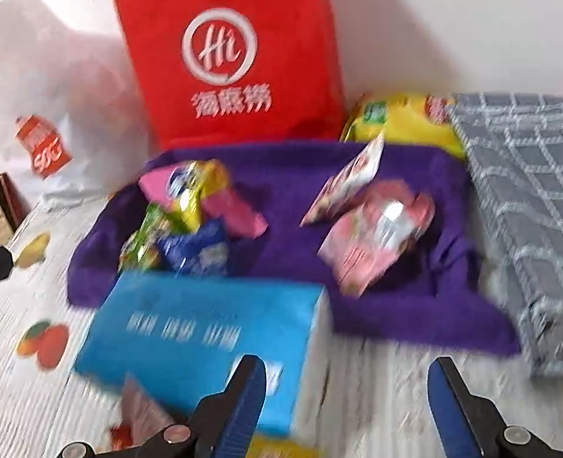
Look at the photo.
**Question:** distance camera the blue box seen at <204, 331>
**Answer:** 19.3 centimeters

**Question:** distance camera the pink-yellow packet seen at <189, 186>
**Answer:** 31.7 centimeters

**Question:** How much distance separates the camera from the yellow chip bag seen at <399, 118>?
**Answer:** 37.8 centimeters

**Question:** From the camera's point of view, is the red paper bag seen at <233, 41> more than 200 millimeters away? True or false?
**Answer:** true

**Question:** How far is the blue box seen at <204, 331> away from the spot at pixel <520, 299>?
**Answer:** 20.9 centimeters

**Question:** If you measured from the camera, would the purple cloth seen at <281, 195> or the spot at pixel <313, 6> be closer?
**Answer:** the spot at pixel <313, 6>

